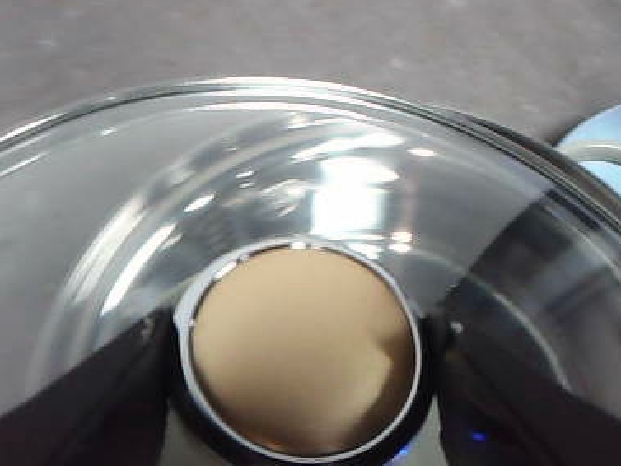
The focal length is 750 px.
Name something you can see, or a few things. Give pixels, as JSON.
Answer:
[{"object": "glass lid", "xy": [7, 242]}]

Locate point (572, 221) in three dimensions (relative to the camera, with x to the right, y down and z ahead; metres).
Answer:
(0.064, -0.003, 0.185)

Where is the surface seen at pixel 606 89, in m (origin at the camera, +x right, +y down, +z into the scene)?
(0.199, -0.097, 0.502)

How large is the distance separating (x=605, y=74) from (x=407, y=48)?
134mm

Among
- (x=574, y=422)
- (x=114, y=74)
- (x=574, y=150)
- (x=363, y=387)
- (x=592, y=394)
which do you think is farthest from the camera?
(x=114, y=74)

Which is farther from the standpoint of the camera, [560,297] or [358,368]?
[560,297]

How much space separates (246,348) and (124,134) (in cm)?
8.8

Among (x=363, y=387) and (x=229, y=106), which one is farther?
(x=229, y=106)

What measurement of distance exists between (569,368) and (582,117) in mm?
346

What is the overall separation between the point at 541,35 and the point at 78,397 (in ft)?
1.624

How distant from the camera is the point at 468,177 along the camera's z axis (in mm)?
189

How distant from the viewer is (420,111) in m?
0.189

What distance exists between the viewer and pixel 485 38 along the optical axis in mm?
523

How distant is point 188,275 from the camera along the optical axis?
0.185 meters

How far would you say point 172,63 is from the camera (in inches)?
20.14

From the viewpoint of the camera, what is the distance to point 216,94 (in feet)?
0.619

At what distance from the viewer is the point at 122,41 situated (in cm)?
52.1

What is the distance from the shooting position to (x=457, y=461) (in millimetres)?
123
